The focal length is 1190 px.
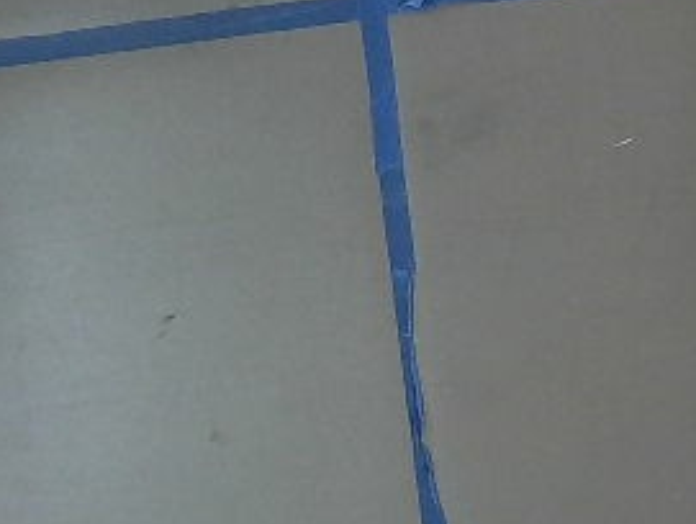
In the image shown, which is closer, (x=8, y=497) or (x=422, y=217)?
(x=422, y=217)

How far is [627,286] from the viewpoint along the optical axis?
1.503ft

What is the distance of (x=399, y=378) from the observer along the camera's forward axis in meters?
0.472

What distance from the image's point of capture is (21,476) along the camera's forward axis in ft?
1.604

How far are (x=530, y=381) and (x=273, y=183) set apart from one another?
0.418 ft

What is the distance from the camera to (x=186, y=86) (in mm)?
444

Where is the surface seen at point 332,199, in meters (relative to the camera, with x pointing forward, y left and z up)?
(0.453, 0.006, 0.024)

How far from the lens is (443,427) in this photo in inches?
18.77

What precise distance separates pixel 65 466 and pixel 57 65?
0.161 m

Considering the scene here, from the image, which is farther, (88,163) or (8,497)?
(8,497)

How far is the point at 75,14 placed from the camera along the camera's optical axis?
438 mm

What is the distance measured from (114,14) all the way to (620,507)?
277mm

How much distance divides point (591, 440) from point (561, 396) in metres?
0.023

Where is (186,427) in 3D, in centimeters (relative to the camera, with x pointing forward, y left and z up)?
(48.1, 6.4, -6.6)

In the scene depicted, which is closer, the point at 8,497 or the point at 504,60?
the point at 504,60

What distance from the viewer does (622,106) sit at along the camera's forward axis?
1.441ft

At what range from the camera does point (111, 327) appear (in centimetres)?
47.1

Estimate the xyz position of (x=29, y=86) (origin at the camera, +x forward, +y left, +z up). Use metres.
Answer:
(0.446, 0.118, 0.065)

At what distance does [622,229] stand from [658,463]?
99 mm

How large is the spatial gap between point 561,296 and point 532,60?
92mm

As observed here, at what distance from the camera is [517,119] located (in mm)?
442
